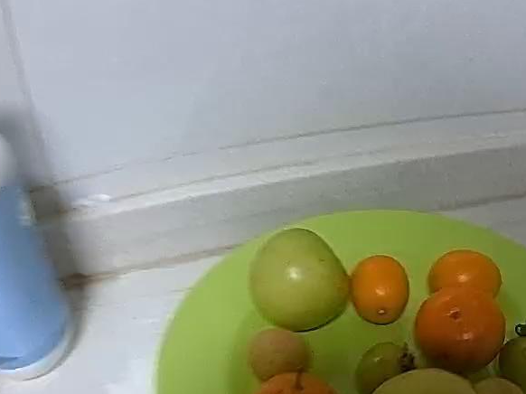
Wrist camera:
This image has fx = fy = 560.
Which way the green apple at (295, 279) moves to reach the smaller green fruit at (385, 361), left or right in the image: right.
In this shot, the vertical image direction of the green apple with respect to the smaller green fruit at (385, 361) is up.
